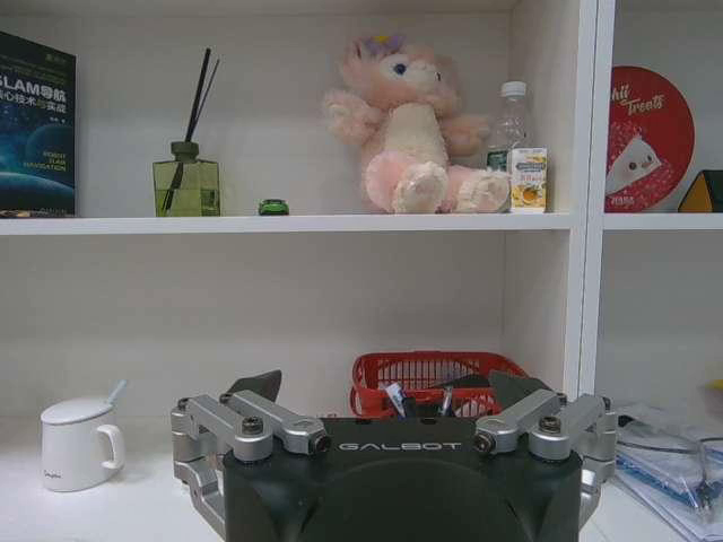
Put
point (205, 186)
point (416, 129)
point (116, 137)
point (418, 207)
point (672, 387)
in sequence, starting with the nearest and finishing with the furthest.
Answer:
point (418, 207), point (416, 129), point (205, 186), point (116, 137), point (672, 387)

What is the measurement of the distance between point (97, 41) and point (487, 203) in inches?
26.23

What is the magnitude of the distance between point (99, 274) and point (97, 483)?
13.56 inches

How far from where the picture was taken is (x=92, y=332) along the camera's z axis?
77.1cm

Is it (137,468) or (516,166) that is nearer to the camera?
(516,166)

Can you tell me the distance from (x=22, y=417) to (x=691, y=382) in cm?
118.5

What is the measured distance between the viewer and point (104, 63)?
714mm

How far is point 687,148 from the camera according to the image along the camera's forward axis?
65.8 centimetres

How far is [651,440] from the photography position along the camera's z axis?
1.912 ft

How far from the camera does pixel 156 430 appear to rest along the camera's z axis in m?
0.734

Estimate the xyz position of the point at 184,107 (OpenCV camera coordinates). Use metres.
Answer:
(-0.292, -0.279, 0.724)

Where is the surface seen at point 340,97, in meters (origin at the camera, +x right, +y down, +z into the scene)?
(-0.029, -0.232, 0.571)

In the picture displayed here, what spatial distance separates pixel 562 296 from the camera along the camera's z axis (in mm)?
533

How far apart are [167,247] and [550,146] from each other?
610 mm

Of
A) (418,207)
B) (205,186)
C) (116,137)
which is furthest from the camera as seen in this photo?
(116,137)

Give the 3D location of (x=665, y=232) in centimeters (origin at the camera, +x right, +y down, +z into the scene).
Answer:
(51.0, -7.8, 74.6)

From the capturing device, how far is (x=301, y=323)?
767 millimetres

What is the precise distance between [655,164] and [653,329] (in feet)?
0.947

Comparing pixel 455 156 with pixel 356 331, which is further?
pixel 356 331

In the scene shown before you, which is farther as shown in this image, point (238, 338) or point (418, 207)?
point (238, 338)

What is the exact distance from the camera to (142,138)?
2.398ft

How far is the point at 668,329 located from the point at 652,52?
46.0 cm

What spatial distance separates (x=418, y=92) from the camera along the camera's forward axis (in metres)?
0.606
